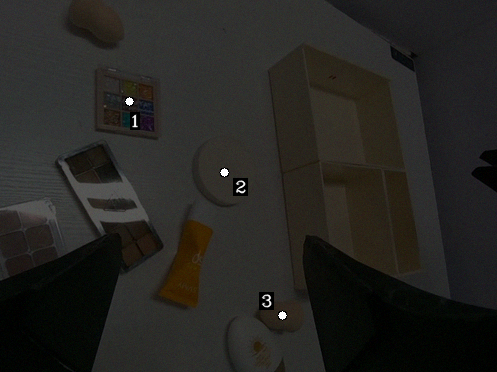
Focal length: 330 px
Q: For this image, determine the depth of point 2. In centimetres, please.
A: 41.1cm
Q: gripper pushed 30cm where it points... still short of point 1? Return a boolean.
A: false
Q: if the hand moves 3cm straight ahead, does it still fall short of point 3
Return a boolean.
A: true
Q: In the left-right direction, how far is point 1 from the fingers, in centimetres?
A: left by 9.9cm
